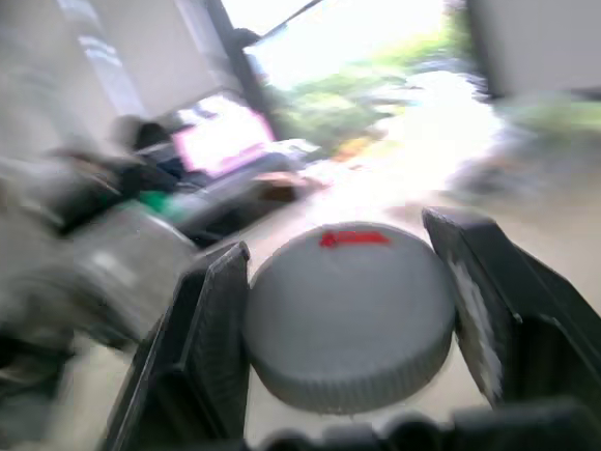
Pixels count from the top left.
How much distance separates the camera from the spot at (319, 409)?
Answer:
Roughly 3.1 inches.
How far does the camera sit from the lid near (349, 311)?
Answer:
It's roughly 3.2 inches from the lens.
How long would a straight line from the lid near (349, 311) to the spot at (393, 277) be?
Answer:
Around 0.5 inches, point to point.
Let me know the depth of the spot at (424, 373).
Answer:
That's 2.9 inches.
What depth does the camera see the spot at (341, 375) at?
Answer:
The spot at (341, 375) sits about 2.9 inches away.
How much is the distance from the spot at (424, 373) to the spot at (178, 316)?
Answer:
Roughly 1.8 inches in a straight line.
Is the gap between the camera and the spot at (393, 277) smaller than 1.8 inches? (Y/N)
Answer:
N.
